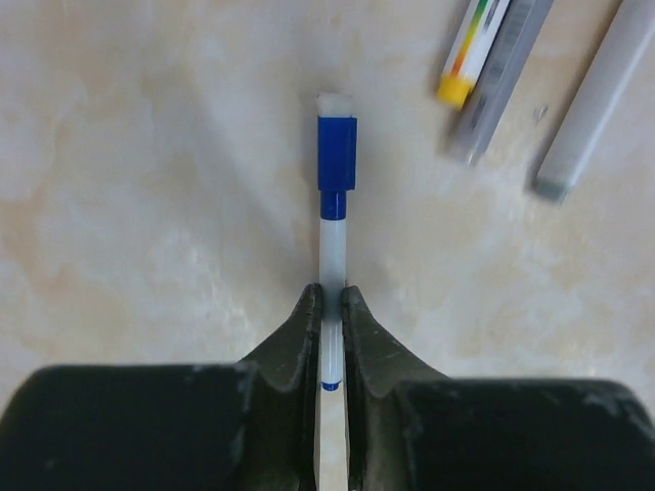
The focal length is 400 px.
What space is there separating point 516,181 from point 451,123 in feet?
0.11

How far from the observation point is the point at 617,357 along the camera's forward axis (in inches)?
6.61

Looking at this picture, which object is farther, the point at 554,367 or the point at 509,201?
the point at 554,367

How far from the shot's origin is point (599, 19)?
125 millimetres

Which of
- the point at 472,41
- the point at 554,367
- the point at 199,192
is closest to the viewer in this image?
the point at 472,41

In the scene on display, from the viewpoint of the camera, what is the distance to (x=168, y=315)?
0.15 m

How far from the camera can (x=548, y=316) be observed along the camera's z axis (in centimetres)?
16.0

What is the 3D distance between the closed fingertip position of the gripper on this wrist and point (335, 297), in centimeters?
0.1

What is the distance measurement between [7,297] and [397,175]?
153 millimetres

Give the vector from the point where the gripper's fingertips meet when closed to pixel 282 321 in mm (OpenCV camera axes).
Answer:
(-21, 11, 8)

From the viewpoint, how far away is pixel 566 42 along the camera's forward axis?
0.13 m

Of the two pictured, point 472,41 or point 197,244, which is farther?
point 197,244

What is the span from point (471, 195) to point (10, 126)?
0.518ft

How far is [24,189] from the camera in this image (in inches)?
5.41

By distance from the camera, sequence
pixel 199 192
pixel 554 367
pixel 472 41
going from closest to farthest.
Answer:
pixel 472 41
pixel 199 192
pixel 554 367

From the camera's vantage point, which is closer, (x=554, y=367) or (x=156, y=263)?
(x=156, y=263)

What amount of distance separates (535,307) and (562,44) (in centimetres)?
9.5

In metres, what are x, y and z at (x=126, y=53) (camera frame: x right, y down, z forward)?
(-0.065, -0.061, 0.124)

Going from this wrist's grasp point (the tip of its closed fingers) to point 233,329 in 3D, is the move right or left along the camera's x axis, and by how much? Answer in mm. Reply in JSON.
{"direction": "left", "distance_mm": 40}

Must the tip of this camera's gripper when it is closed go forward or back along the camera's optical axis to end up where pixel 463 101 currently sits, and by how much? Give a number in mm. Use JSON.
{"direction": "back", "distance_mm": 23}

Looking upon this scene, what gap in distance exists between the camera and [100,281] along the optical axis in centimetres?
14.9

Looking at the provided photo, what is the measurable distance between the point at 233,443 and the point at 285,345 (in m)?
0.06

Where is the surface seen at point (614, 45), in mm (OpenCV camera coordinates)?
(87, -62, 122)

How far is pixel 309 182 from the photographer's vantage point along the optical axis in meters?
0.14

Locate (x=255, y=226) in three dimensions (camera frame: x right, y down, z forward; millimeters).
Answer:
(-28, -7, 144)

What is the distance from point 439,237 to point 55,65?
5.51 inches

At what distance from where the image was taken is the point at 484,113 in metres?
0.12
